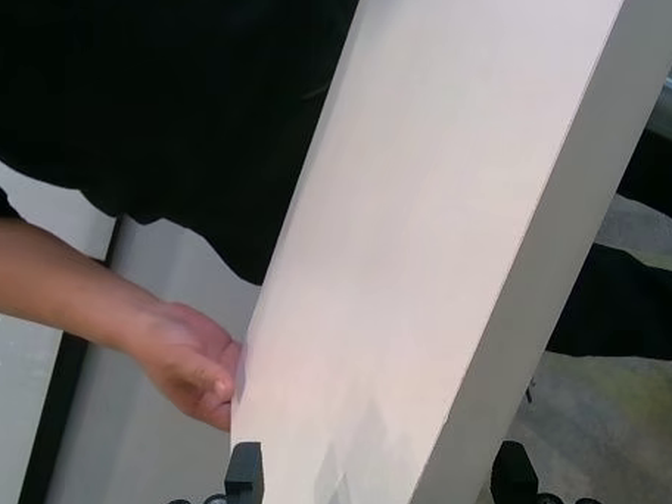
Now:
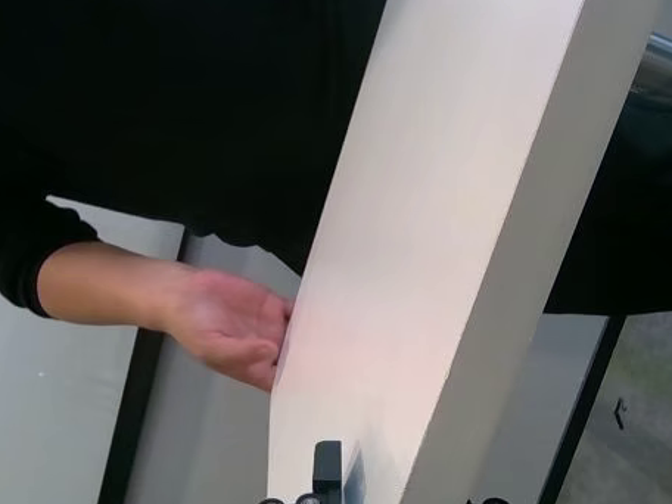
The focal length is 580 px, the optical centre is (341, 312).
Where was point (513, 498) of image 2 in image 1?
hidden
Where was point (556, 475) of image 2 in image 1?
hidden
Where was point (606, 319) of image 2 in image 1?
hidden
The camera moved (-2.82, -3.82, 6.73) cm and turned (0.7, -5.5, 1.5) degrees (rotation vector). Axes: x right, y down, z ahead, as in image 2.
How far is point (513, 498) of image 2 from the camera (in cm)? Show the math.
In image 1: hidden, so can't triangulate
Depth: about 143.9 cm
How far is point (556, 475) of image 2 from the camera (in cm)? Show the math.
In image 1: hidden, so can't triangulate
Depth: about 142.0 cm
